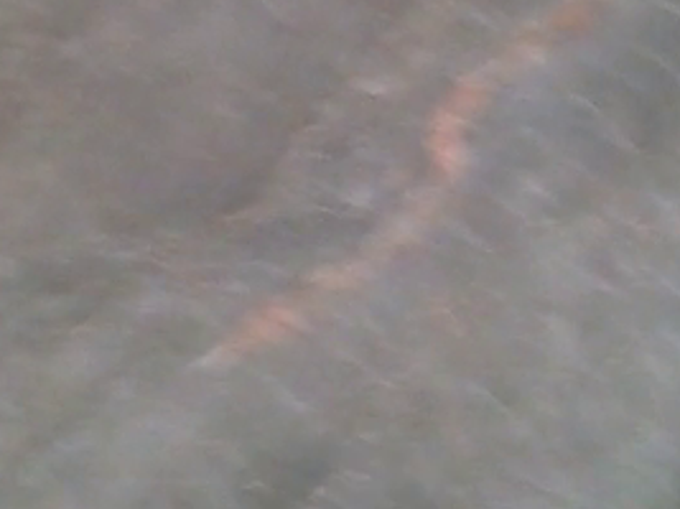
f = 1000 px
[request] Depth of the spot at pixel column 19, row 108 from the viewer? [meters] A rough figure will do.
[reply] 0.31 m, roughly.
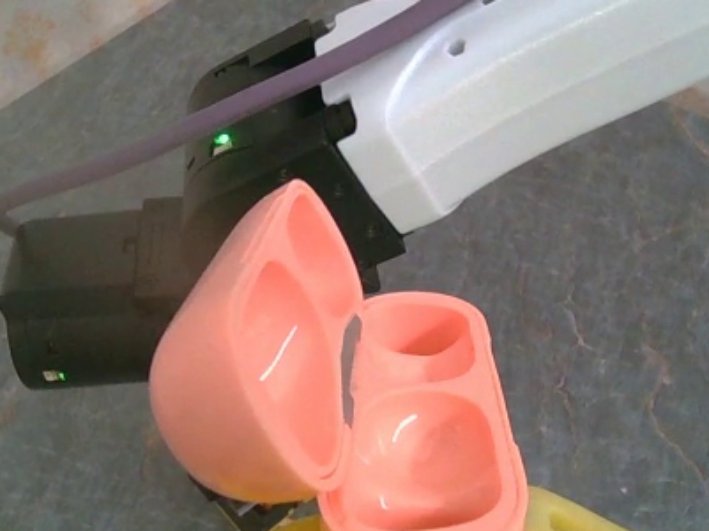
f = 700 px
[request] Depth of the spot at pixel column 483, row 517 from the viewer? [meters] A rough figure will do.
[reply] 0.07 m, roughly.
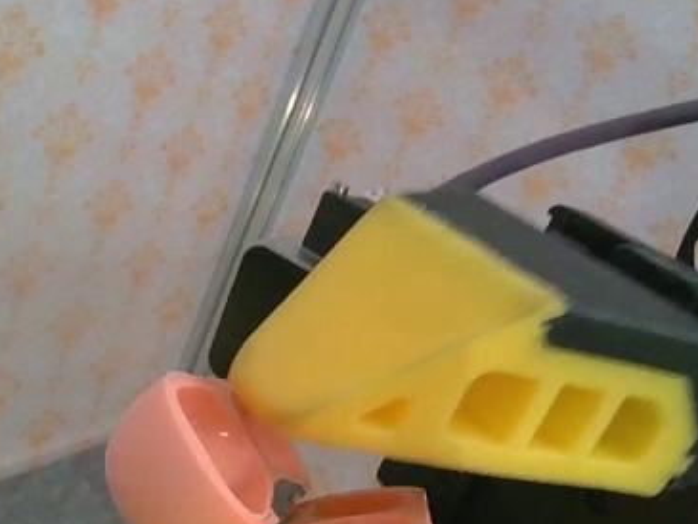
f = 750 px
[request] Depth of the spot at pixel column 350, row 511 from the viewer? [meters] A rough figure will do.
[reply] 0.09 m, roughly.
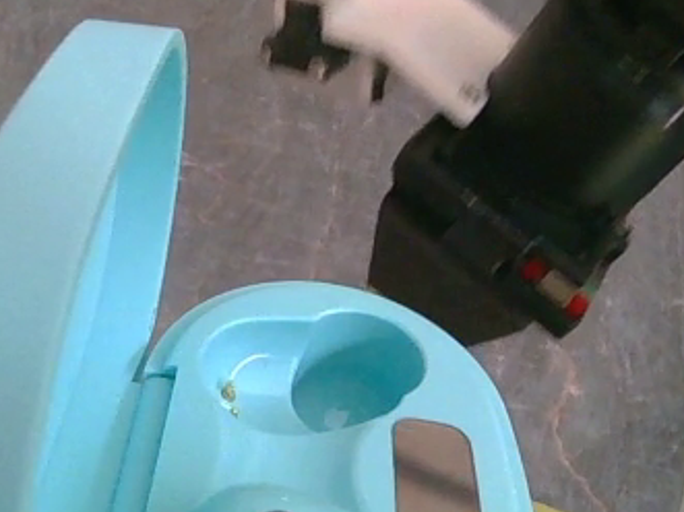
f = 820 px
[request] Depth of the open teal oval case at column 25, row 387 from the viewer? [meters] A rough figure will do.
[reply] 0.04 m, roughly.
